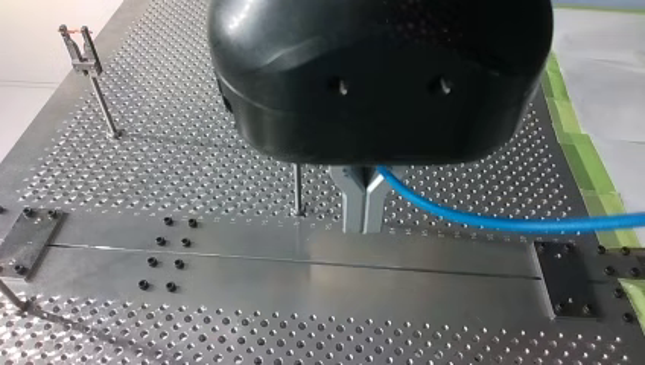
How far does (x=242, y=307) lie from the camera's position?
19.66 inches

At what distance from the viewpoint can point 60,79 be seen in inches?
71.61

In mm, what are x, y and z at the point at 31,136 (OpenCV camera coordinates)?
(-429, -88, 670)

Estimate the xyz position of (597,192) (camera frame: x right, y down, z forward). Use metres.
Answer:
(0.364, -0.006, 0.628)

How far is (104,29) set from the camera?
87.3 cm

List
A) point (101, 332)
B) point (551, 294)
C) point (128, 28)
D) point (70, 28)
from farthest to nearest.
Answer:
point (70, 28), point (128, 28), point (551, 294), point (101, 332)

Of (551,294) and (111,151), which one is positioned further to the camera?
(111,151)

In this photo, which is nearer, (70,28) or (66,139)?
(66,139)

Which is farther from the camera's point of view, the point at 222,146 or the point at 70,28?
the point at 70,28

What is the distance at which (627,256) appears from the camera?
1.831ft

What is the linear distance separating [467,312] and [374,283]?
10.4 centimetres

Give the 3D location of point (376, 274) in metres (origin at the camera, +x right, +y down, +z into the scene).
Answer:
(0.056, 0.090, 0.533)

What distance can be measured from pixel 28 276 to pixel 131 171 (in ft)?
0.59

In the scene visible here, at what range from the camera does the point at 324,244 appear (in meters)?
0.56

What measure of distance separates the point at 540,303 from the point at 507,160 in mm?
230

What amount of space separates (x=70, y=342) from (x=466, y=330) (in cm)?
40.7

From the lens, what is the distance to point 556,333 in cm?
49.0

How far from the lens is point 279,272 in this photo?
20.86 inches

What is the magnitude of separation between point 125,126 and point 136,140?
38mm

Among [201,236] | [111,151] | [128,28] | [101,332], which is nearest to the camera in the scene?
[101,332]

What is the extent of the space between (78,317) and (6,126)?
5.128ft

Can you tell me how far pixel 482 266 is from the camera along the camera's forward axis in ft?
1.78

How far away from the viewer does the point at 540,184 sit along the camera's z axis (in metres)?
0.64
